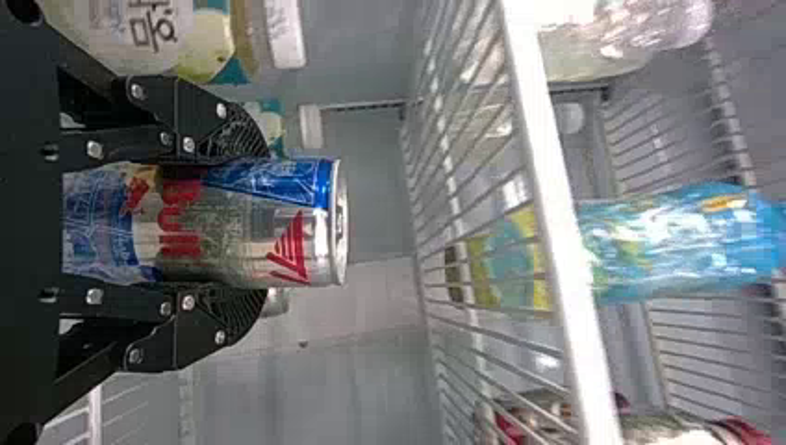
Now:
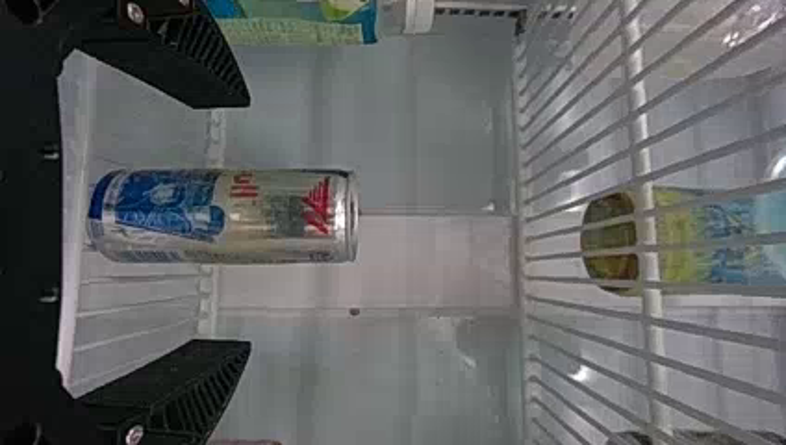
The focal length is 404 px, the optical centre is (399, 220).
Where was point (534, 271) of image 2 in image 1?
[433, 295]
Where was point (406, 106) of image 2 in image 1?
hidden
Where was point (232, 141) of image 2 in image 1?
hidden
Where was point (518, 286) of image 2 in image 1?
[423, 308]
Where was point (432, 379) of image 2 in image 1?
[370, 388]
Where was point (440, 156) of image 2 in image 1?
[355, 216]
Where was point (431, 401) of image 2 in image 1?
[370, 405]
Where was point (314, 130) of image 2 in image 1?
hidden
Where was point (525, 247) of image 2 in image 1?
[424, 278]
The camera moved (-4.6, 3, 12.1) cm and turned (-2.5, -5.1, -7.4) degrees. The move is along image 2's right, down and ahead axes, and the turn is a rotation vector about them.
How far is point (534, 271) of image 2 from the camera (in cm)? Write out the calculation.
Match in image 1: (433, 295)
Lens distortion: small
Without the rotation = (433, 295) rotated by (2.5, 5.1, 7.4) degrees = (460, 284)
Parallax in x = 460 - 534 = -74 px
Pixels from centre = 460 - 399 = 61 px
Depth = (focal length * move right - pixels from centre * move ahead) / parallax = (404 * (-4.6) - 61 * 12.1) / (-74) = (-1858.4 - 738.1) / (-74) = -2596.5 / (-74) = 35.1 cm
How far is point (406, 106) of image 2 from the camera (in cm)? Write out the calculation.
Match in image 1: hidden, so can't triangulate
Depth ≈ 38.8 cm
